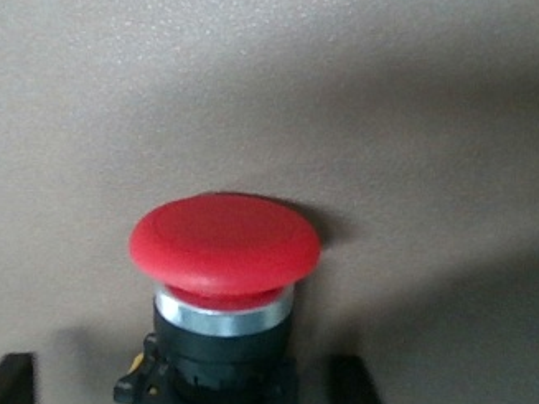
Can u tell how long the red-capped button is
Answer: My estimate is 3.9 centimetres.
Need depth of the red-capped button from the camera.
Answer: The red-capped button sits about 12.6 centimetres away.
